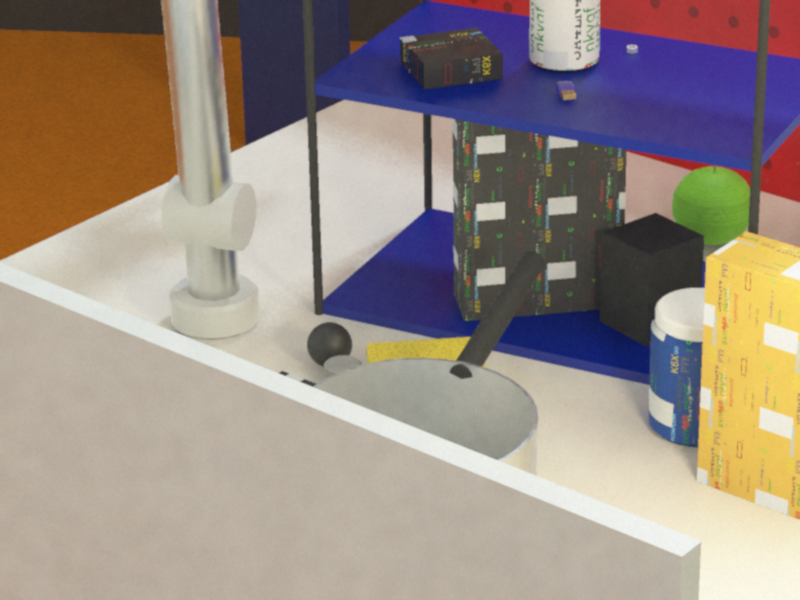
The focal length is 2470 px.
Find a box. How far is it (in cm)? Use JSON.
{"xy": [451, 58], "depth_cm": 229.9}
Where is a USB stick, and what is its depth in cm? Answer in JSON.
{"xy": [565, 90], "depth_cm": 227.4}
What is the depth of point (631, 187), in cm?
268.3
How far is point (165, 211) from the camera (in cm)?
234.6
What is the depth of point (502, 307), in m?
2.154
